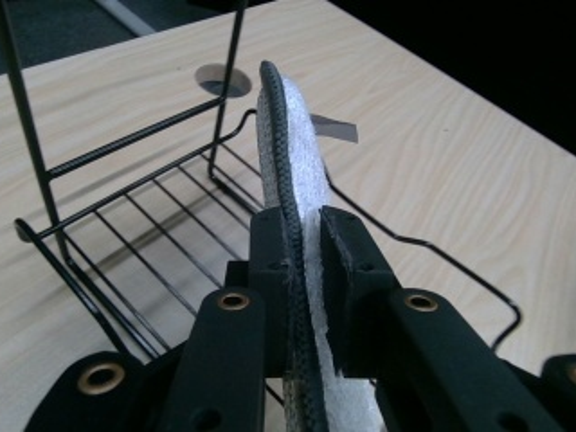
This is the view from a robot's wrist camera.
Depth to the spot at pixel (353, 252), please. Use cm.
8.4 cm
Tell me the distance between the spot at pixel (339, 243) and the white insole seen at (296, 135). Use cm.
6.3 cm
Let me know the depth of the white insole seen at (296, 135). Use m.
0.140 m
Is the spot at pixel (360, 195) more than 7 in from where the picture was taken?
yep
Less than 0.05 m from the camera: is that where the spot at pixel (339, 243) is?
nope
